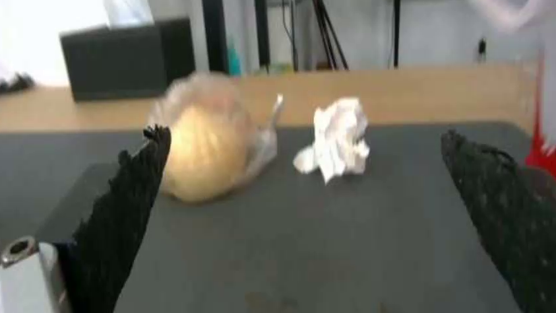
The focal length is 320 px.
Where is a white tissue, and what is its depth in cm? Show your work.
Location: (339, 150)
Opposite edges: (314, 129), (369, 153)
Apparent size = sqrt((369 - 314)^2 + (153 - 129)^2) = 60 px
True size ≈ 5.2 cm
Depth = focal length * true size / apparent size = 320 * 5.2 / 60 = 27.7 cm
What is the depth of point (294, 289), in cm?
20.3
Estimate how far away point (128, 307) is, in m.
0.202
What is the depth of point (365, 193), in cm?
28.3
